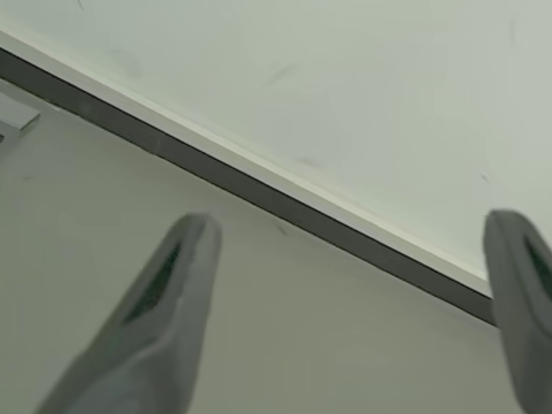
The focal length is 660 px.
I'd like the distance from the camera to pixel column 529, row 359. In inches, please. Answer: It's 3.3 in away.
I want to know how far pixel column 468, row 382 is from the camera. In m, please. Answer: Pixel column 468, row 382 sits about 0.797 m away.
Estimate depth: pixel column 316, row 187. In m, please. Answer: Approximately 0.846 m.
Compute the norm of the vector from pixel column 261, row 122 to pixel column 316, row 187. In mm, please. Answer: Around 110 mm.
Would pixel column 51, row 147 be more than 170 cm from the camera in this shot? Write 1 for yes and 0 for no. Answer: 0
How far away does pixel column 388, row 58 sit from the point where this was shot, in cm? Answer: About 72.8 cm.
